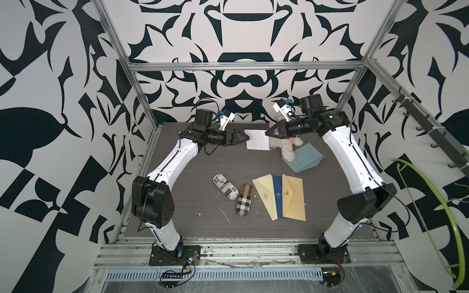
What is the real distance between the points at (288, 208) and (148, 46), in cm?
100.2
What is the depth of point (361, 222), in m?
0.53
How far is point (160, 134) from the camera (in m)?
1.18
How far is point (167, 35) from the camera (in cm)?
83.7
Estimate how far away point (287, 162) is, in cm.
103.2
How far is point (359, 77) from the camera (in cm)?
97.7
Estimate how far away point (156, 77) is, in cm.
99.4
